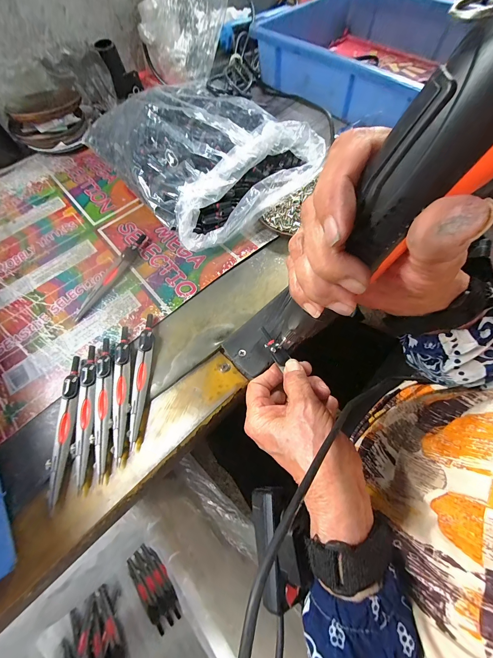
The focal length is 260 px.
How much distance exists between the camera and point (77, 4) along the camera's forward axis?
428 mm

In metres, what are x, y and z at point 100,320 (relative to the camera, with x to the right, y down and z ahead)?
(-0.164, -0.010, 0.297)

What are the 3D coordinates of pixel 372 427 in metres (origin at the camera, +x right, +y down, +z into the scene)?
(0.156, 0.122, 0.328)

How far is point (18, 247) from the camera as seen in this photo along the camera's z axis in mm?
358

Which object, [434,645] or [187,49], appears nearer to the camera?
[434,645]

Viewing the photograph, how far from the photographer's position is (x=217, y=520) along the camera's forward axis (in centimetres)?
39.8

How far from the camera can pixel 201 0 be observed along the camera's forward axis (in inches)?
16.27

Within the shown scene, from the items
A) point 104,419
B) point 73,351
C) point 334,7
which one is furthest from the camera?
point 334,7

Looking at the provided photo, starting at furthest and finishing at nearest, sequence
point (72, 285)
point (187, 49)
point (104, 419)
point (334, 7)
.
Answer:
point (334, 7)
point (187, 49)
point (72, 285)
point (104, 419)

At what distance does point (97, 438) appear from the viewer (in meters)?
0.23

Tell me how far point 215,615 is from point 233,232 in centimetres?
42.2

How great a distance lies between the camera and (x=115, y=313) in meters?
0.30

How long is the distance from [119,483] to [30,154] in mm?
542

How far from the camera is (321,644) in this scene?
15.8cm

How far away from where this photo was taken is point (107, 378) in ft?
0.84

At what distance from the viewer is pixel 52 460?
0.23 m

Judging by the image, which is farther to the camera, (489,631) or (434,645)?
(434,645)

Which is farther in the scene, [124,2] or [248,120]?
[124,2]

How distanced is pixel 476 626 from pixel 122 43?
84.4 centimetres

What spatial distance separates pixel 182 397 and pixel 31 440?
143 millimetres

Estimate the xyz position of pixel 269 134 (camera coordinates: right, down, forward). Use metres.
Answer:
(0.029, -0.248, 0.338)

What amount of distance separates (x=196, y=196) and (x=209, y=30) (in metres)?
0.36

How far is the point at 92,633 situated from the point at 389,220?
2.307ft
